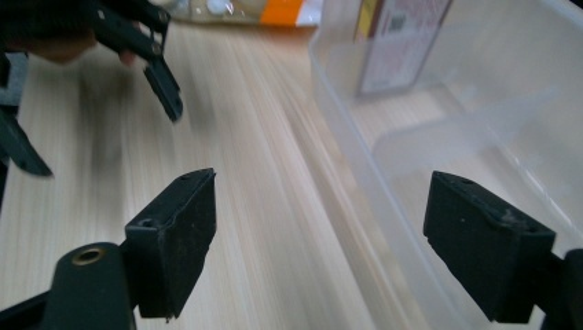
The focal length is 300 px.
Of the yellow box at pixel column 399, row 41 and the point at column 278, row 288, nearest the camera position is the point at column 278, row 288.
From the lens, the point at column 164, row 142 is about twenty-four centimetres away.
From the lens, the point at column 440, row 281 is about fourteen centimetres away.
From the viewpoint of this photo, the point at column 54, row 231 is twenty centimetres away.
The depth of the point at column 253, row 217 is twenty-one centimetres.
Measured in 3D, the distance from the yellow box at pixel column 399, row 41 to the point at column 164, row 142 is nineteen centimetres.
